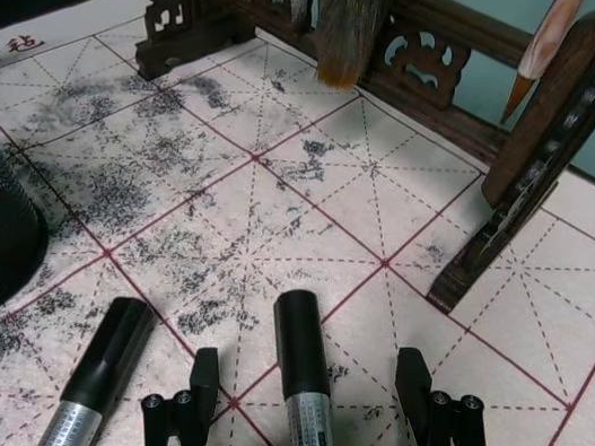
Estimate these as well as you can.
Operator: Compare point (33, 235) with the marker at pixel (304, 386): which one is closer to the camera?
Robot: Closer: the marker at pixel (304, 386)
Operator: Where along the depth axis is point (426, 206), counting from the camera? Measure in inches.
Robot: Somewhere near 10.2in.
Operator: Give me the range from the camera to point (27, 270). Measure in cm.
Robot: That's 21.2cm.
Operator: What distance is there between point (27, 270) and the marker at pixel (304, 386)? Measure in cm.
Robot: Approximately 14.5cm.
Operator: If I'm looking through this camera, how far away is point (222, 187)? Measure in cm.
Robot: Depth: 25.6cm.
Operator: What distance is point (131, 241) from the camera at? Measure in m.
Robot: Its depth is about 0.230m.
